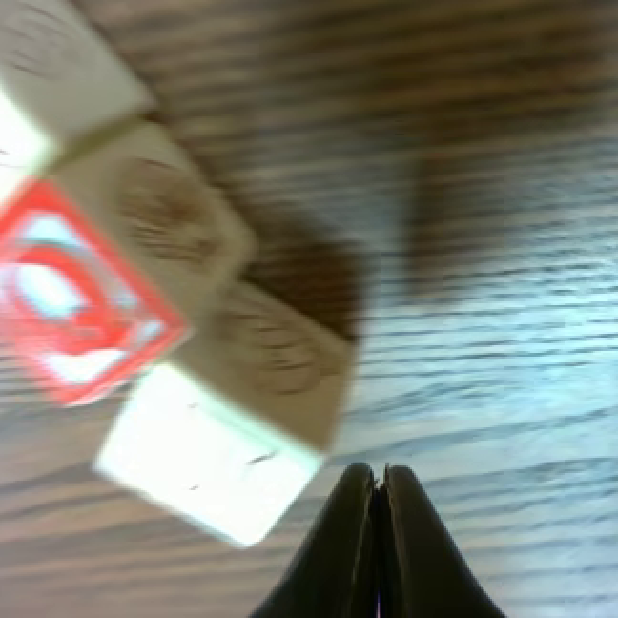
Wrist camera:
**In the end effector's frame, what displacement reaches the numbered block @ (222, 435)? In inches, please. Positive means right and down and forward.**
-0.9, -0.3, 0.2

